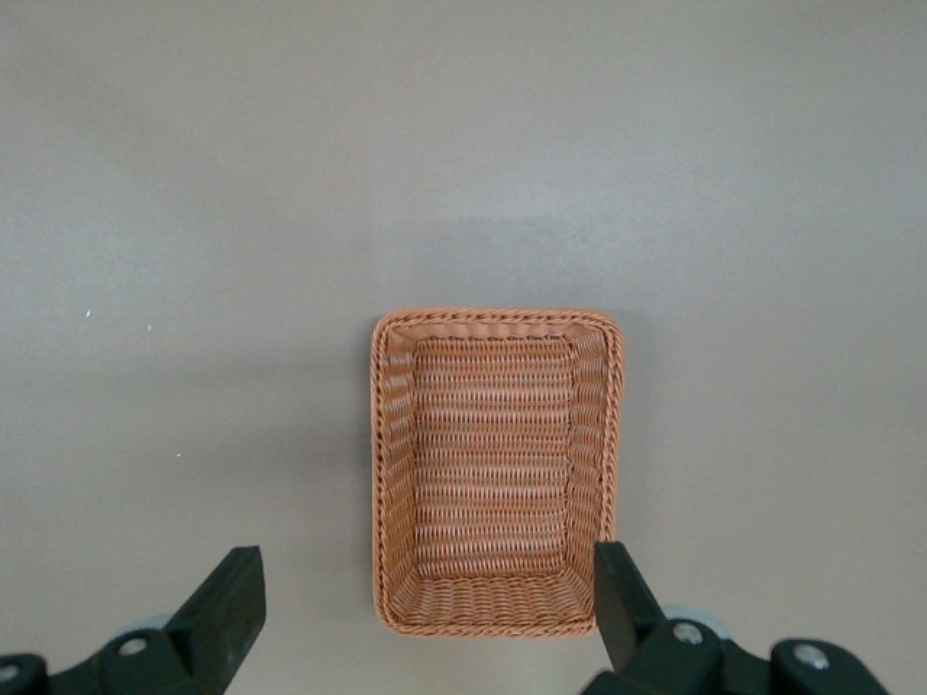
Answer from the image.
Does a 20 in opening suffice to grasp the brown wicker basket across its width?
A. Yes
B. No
A. Yes
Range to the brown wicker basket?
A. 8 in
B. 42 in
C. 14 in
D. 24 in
D. 24 in
